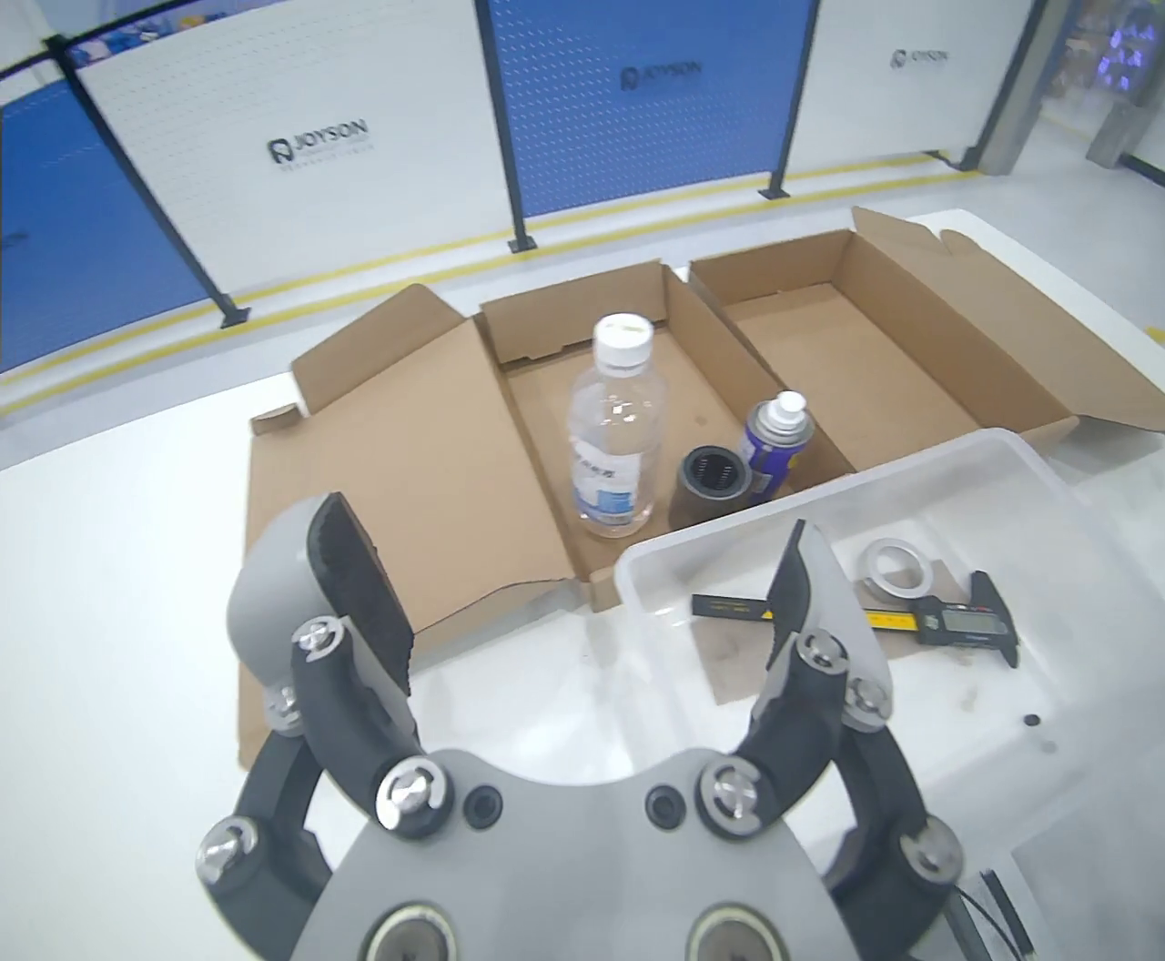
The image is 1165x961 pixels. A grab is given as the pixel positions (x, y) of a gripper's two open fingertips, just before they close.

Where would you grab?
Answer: [[562, 389], [684, 379]]

